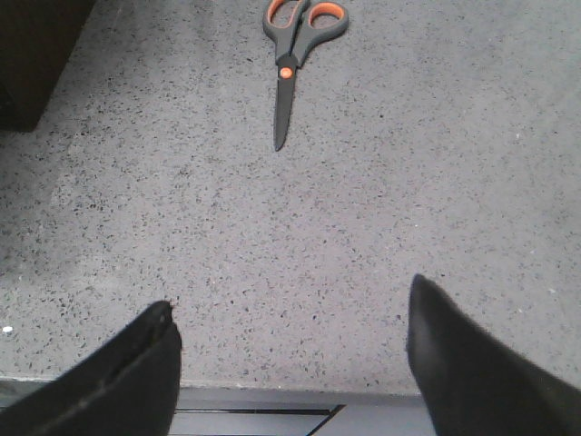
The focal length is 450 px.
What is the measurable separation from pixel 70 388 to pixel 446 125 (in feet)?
1.17

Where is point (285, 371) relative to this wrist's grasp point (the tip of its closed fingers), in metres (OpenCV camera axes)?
(-0.004, 0.062, 0.140)

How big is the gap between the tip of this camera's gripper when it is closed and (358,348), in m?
0.16

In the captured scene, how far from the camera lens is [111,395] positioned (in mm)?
76

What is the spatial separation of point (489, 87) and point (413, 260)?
200mm

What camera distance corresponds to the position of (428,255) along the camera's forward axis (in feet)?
1.00

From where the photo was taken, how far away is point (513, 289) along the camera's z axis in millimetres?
297

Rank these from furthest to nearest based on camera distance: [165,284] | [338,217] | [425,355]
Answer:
[338,217] → [165,284] → [425,355]

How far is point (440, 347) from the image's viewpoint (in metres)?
0.10

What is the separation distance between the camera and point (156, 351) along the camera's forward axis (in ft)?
0.32

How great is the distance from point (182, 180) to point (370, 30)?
244mm

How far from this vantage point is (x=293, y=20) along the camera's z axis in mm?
415

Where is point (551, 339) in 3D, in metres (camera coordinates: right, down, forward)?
(0.165, 0.082, 0.281)

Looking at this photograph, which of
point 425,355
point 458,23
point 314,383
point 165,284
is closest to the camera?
point 425,355

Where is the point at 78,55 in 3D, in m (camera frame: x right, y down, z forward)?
(-0.174, -0.126, 0.376)

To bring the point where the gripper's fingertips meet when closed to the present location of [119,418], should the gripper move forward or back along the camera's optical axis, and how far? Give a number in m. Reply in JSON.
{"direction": "back", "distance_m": 0.037}

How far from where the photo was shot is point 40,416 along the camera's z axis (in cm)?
6.7

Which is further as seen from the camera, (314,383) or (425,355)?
(314,383)

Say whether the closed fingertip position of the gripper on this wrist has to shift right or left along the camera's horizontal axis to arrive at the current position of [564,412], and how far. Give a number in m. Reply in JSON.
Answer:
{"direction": "right", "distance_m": 0.036}

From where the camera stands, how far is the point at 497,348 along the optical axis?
85 millimetres

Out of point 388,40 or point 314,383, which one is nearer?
point 314,383

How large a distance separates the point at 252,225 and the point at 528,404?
24.7cm

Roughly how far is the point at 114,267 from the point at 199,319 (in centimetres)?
6.4

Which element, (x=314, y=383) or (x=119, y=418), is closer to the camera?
(x=119, y=418)

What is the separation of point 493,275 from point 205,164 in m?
0.21

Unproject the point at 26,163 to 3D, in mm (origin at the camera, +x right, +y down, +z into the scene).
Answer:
(-182, -31, 315)

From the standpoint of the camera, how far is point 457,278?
0.30m
